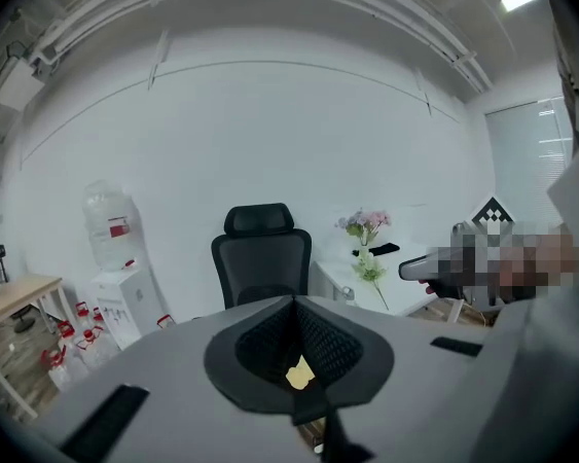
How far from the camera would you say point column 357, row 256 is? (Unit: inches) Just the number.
40.1
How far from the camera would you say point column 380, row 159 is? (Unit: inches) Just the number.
38.2
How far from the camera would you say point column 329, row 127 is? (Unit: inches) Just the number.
34.3
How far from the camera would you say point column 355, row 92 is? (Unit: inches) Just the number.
33.5
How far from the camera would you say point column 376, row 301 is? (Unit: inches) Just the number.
20.3
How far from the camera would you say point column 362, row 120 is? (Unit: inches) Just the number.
35.4
